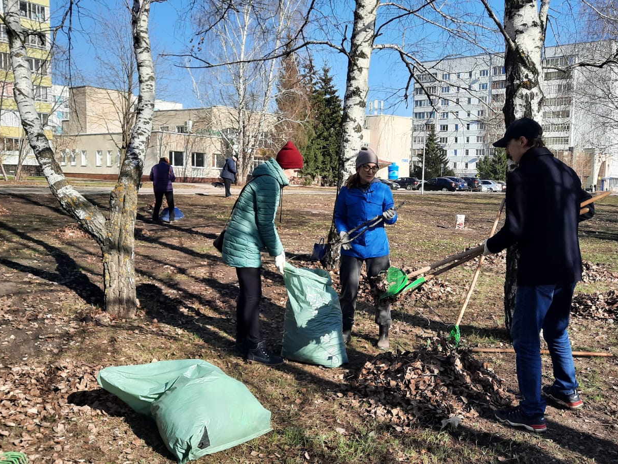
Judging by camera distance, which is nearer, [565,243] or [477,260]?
[565,243]

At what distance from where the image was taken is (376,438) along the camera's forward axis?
329cm

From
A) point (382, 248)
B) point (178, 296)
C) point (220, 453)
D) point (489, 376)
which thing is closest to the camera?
point (220, 453)

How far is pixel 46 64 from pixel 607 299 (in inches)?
323

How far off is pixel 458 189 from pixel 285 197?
103 ft

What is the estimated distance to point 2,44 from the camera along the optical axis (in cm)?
3179

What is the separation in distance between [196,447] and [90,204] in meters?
3.39

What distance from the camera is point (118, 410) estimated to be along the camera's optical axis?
348 centimetres

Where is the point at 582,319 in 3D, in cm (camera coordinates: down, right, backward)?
(105, 327, -620)

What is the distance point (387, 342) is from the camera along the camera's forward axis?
16.3ft

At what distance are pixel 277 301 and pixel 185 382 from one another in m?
3.31

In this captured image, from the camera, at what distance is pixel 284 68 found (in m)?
27.9

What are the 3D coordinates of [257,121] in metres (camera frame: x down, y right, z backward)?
(-6.28, -2.93, -29.18)

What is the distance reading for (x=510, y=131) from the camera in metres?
3.45

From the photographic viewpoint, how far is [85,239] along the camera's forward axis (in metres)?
9.54

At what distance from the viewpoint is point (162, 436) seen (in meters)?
3.03

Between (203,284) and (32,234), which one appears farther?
(32,234)

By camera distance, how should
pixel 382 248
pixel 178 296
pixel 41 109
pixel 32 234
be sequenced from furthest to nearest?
1. pixel 41 109
2. pixel 32 234
3. pixel 178 296
4. pixel 382 248

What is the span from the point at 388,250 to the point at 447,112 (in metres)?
5.55

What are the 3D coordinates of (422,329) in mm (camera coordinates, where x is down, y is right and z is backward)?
(1083, 1254, -5705)

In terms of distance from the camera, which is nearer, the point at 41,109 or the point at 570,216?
the point at 570,216

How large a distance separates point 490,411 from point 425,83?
7.21 m

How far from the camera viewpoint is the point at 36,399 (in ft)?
11.5
